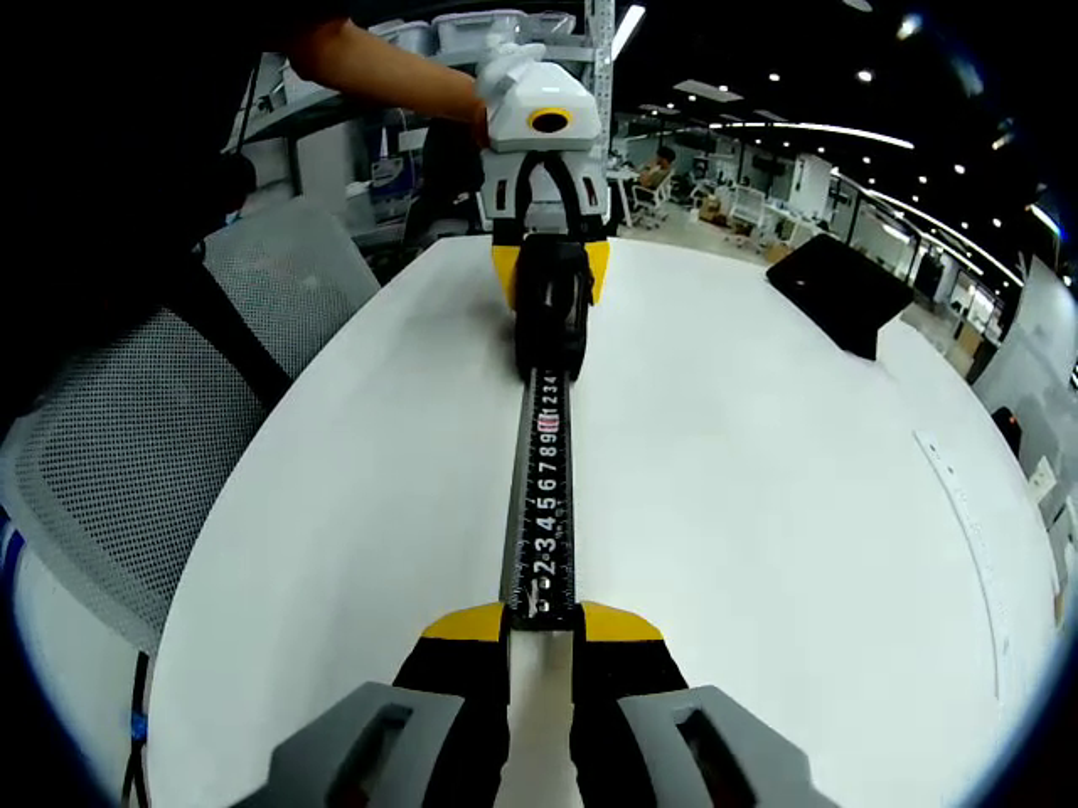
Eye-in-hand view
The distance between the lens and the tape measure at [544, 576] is 0.13 m.
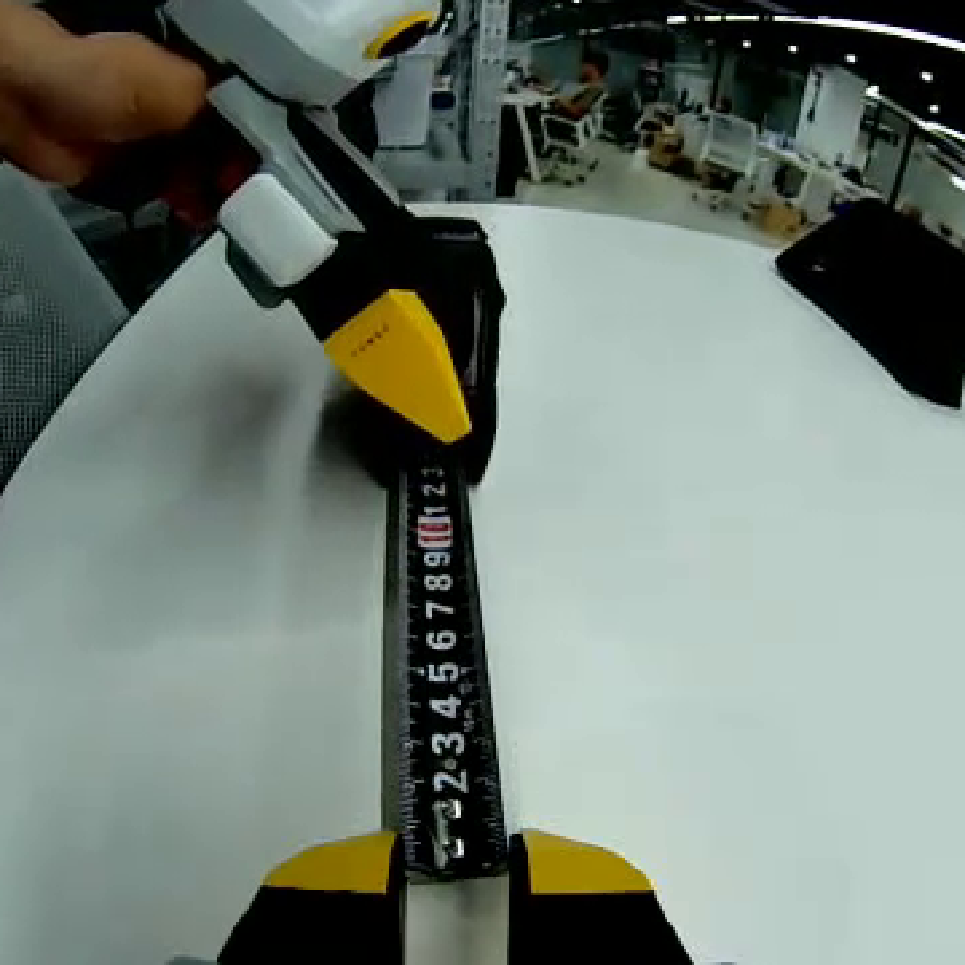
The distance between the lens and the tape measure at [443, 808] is 0.12 m.
